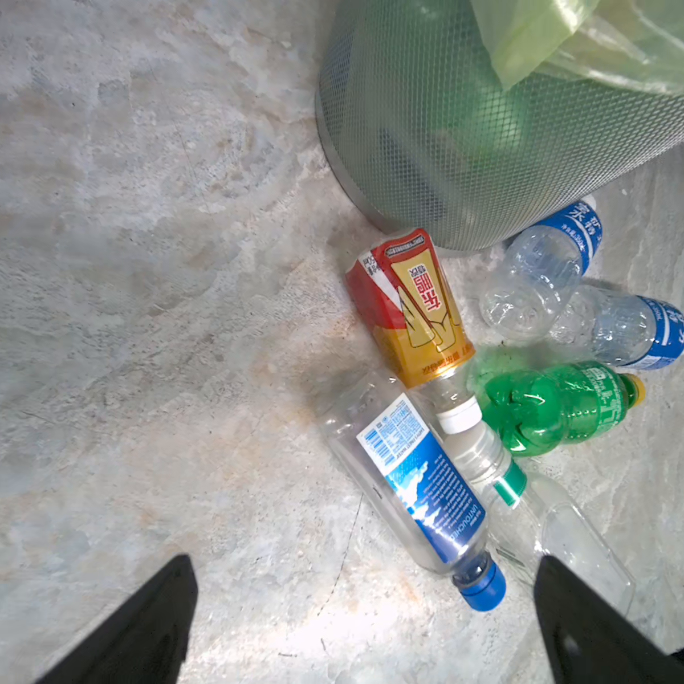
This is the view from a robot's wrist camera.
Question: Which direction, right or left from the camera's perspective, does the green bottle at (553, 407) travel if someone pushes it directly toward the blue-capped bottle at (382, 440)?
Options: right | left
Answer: left

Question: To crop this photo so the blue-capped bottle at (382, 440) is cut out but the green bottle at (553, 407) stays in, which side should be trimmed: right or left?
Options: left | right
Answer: left

